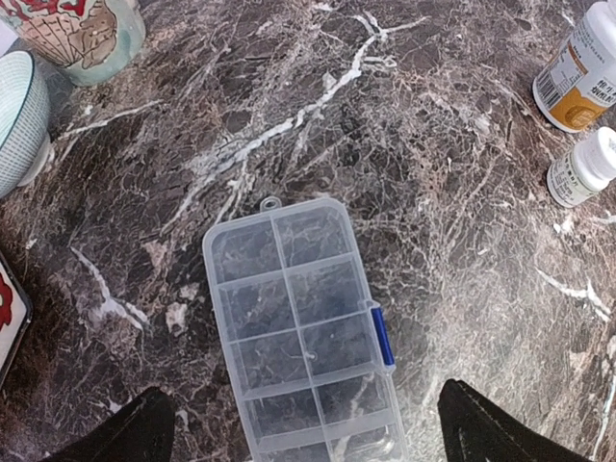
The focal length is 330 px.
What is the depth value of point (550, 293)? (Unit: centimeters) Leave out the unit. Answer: 14.3
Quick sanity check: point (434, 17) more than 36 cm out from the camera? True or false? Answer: False.
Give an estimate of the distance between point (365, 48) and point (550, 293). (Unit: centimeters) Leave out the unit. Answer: 18.4
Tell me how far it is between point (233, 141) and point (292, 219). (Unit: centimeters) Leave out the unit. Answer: 5.7
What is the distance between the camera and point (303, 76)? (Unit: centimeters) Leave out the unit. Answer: 18.3
